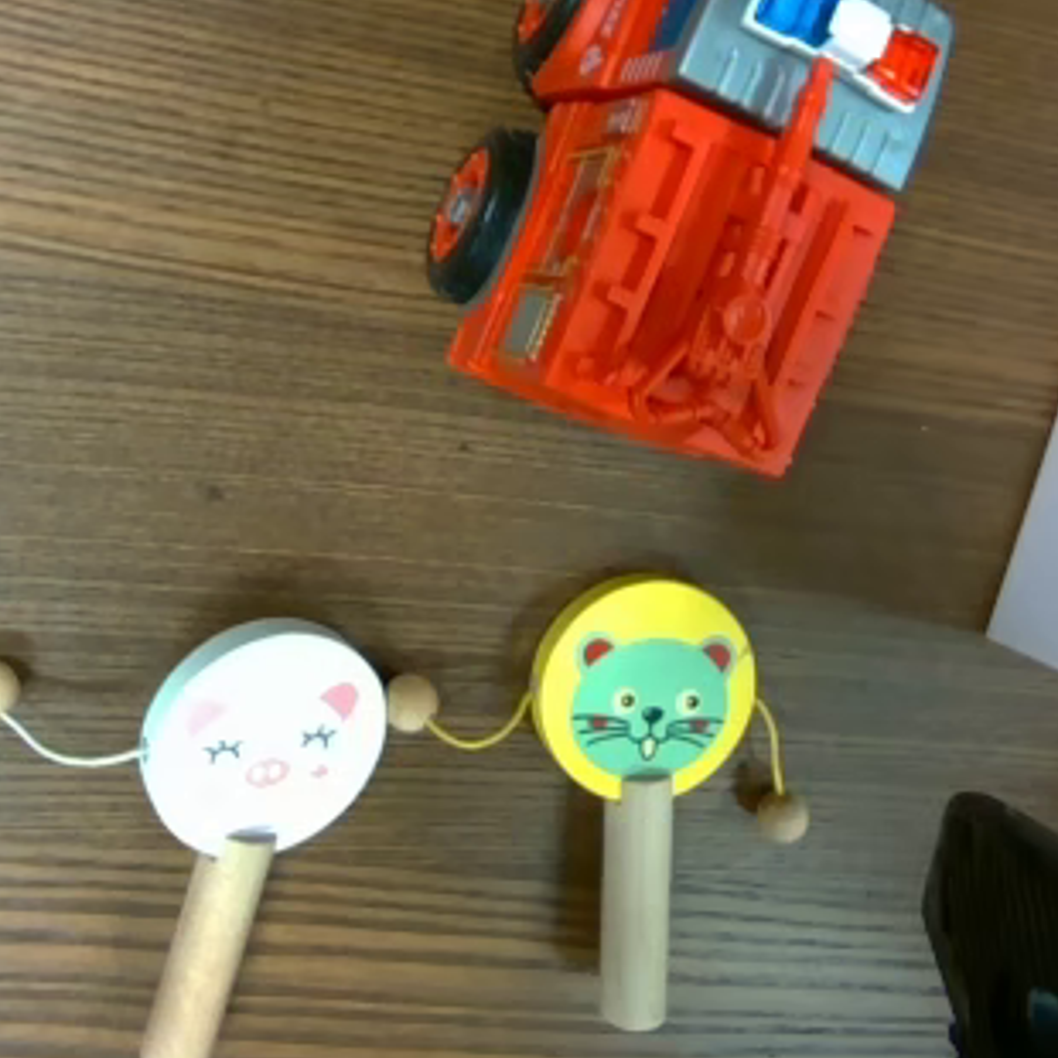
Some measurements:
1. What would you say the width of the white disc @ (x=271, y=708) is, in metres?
around 0.048 m
